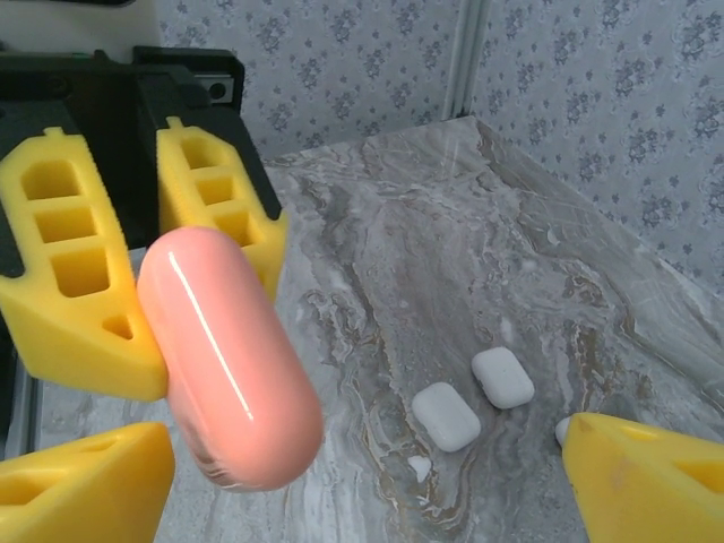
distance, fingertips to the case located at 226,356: 36 millimeters
